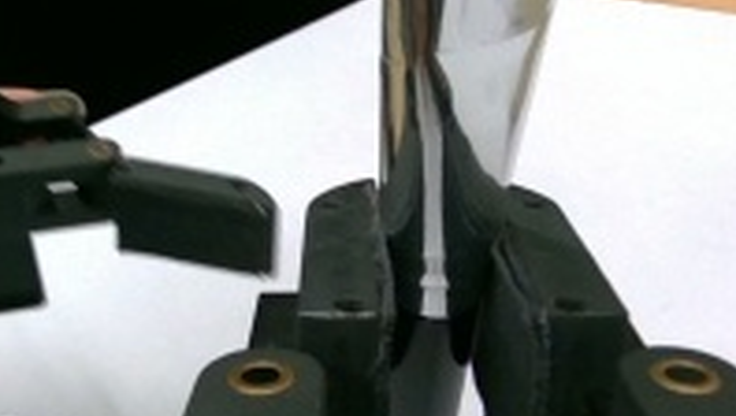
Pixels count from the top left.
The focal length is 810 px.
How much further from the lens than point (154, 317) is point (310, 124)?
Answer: ~0.121 meters
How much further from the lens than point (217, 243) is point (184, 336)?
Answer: ~0.113 meters
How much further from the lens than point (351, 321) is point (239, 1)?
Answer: ~1.114 meters
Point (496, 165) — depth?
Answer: ~0.081 meters
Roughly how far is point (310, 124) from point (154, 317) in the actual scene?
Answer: ~0.160 meters
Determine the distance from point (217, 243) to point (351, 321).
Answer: ~0.125 meters
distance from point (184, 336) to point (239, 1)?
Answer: ~0.957 meters
